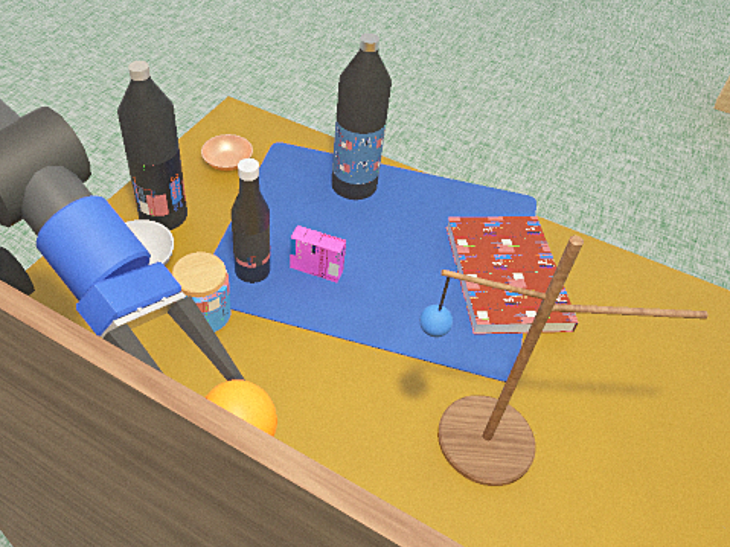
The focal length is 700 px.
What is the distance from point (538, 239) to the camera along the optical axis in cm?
123.7

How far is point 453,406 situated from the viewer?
102.4cm

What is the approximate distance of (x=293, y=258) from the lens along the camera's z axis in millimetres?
1156

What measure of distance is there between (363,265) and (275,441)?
2.419 ft

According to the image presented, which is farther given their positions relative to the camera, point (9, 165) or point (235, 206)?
point (235, 206)

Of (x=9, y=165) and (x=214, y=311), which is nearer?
(x=9, y=165)

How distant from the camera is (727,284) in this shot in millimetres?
2409

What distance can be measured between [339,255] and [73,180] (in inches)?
22.03

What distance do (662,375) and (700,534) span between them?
0.238m

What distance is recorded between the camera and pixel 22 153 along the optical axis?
57.7cm

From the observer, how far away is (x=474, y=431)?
39.39 inches

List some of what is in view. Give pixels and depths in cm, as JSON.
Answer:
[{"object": "bowl", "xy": [226, 151], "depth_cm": 135.5}, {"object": "jar", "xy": [206, 285], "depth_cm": 100.1}, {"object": "bottle", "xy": [360, 122], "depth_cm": 116.4}]

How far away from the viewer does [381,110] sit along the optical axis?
1161 mm

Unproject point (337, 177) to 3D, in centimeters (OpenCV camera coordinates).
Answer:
(-5.2, -17.7, 127.7)

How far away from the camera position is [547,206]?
2580 mm

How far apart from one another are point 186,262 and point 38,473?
34.9cm

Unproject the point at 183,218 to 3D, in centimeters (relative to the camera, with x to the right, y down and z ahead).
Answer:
(-32.5, -9.8, 122.1)

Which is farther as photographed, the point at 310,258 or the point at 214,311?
the point at 310,258
